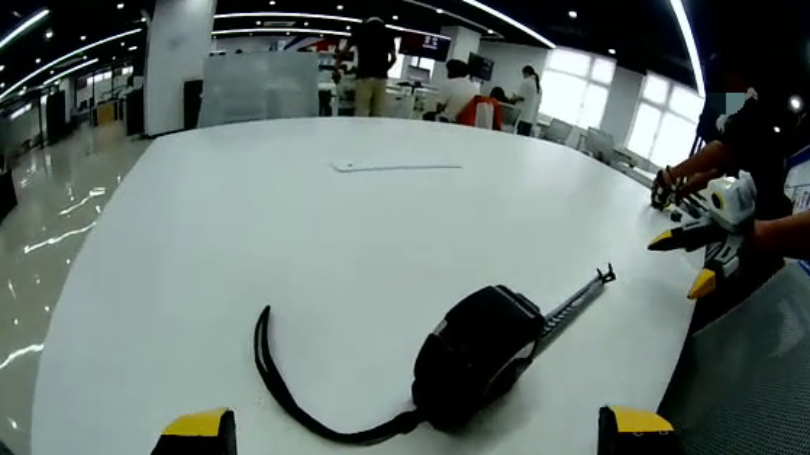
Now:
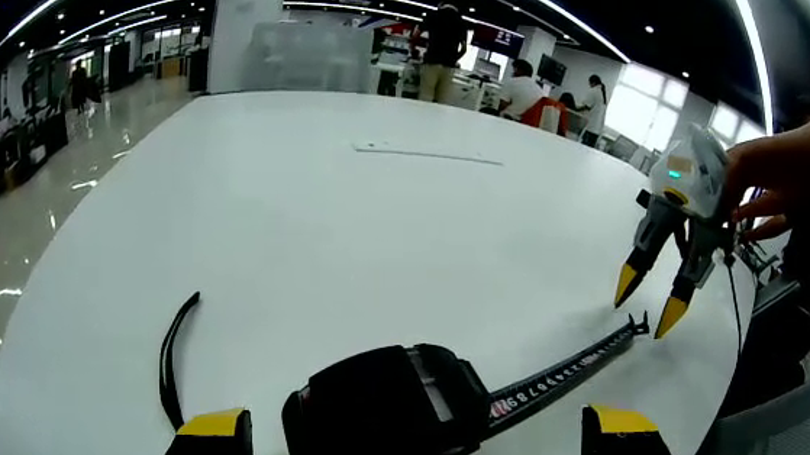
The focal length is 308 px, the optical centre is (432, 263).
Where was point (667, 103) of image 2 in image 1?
[596, 81]
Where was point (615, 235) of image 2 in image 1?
[571, 209]
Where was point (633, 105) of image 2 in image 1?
[563, 88]
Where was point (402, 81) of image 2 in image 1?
[337, 99]
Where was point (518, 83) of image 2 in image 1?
[452, 85]
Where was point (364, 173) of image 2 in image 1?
[354, 191]
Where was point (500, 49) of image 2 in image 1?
[428, 54]
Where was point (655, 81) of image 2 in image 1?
[582, 62]
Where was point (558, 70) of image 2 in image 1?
[485, 65]
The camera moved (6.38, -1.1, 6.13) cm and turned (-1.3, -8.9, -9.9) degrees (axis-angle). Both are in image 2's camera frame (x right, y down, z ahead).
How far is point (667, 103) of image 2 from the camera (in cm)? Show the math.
Match in image 1: (596, 81)
Lens distortion: too large to triangulate
Estimated depth ≈ 388.6 cm
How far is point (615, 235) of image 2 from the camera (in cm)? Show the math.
Match in image 1: (571, 209)
Lens distortion: too large to triangulate
Estimated depth ≈ 42.6 cm
